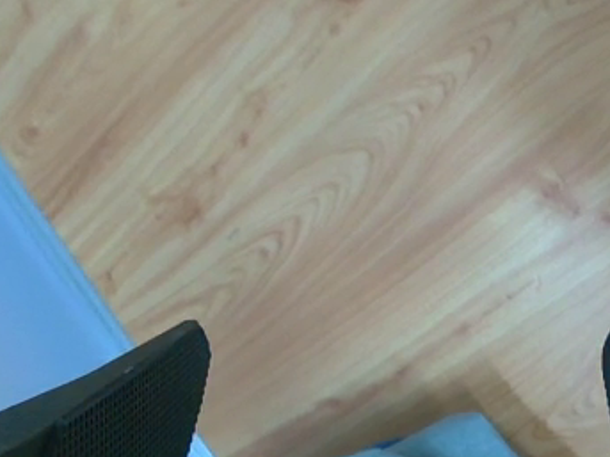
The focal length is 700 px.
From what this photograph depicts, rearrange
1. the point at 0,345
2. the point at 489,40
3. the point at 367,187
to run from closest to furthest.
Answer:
the point at 489,40 → the point at 367,187 → the point at 0,345

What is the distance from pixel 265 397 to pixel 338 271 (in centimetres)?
11.4

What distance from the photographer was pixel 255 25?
461mm

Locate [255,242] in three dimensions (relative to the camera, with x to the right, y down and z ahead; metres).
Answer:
(-0.033, 0.010, 0.488)

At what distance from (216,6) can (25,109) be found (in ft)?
0.592

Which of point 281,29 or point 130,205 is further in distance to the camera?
point 130,205

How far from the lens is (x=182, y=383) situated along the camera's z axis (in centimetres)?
13.6

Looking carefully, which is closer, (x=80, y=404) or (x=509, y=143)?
(x=80, y=404)

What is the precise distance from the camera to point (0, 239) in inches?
23.80

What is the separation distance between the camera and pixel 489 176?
1.342 feet

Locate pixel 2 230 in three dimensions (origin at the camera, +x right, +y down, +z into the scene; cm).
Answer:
(-24.5, 0.2, 60.8)

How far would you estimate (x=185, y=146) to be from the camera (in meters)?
0.499

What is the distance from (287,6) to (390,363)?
0.240m

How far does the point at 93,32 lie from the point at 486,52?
0.923 feet

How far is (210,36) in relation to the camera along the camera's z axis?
1.561 feet

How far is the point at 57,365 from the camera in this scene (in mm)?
569

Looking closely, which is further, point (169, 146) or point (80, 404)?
point (169, 146)

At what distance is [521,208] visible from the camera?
0.404 meters

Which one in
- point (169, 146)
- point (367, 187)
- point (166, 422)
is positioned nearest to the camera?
point (166, 422)

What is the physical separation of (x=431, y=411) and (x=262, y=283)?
14.5cm

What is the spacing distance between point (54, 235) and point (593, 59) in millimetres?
431

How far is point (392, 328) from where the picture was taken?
0.453 m

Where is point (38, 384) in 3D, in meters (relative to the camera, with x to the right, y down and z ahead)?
(-0.197, 0.117, 0.547)
